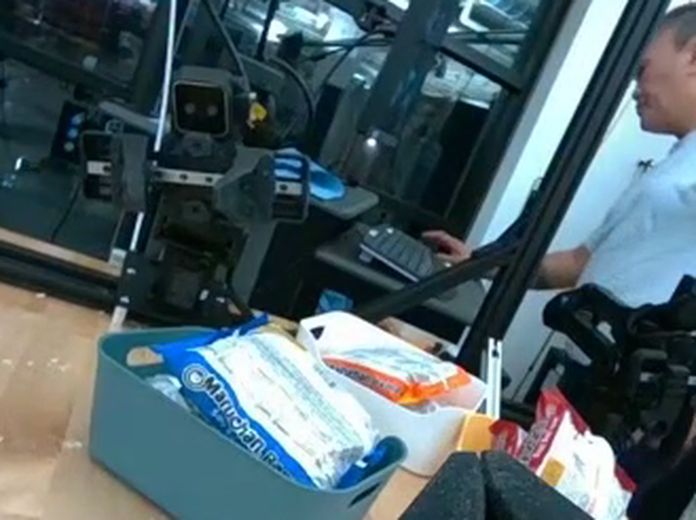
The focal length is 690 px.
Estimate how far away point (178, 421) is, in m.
0.420
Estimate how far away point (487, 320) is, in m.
0.869
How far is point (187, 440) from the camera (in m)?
0.420
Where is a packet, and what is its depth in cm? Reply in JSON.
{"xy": [261, 392], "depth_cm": 42.8}
